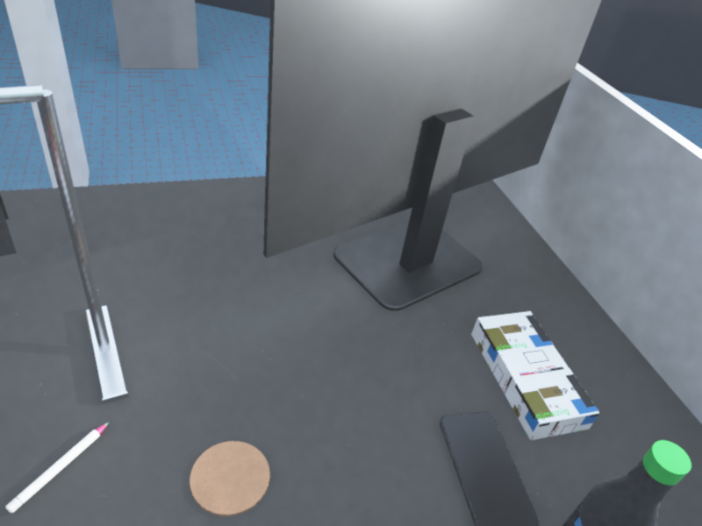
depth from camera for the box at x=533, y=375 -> 29.9 inches from the camera.
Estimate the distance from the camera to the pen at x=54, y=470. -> Estimated at 24.1 inches.
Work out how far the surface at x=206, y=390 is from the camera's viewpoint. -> Estimated at 28.5 inches.
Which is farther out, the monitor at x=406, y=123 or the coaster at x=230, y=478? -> It would be the monitor.
